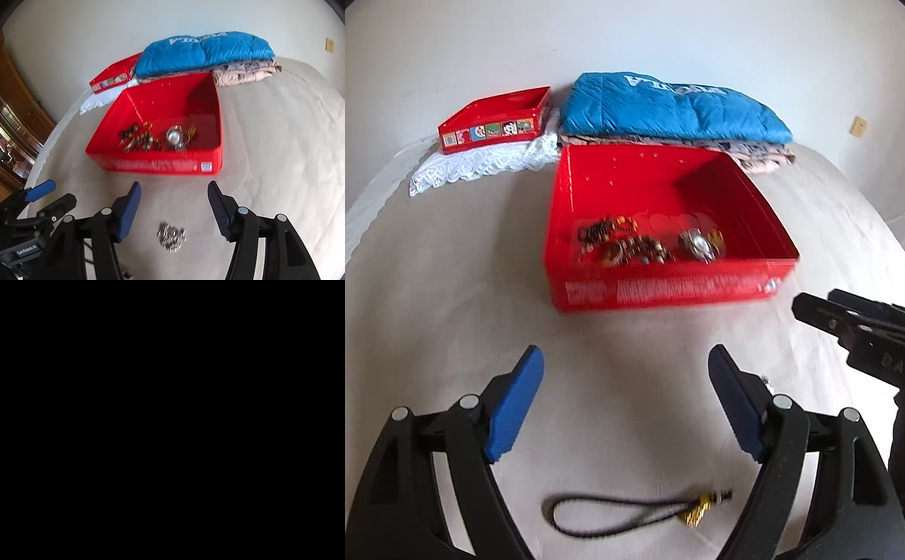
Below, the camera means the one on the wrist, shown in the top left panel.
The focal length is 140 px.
depth from camera for the watch at x=175, y=137
Answer in m.
Answer:
0.266m
What's the depth to the small red tin at x=115, y=76? Answer in m.
Answer:
0.509m
Which is at a greater distance from the camera, the red tray at x=156, y=166 or the folded blue quilted jacket at x=204, y=52?
Answer:
the folded blue quilted jacket
Along the viewing direction, how far away is the spot at x=130, y=235? Answer in m.
Answer:
0.179m
What's the z-distance of the spot at x=166, y=145 from the camera? Answer in m.
Answer:
0.280m
Guess how far the spot at x=199, y=251 is from the lens. Answer in m.
Answer:
0.144m
At what distance from the camera does the spot at x=69, y=161 appear? Answer in m.
Answer:
0.349m
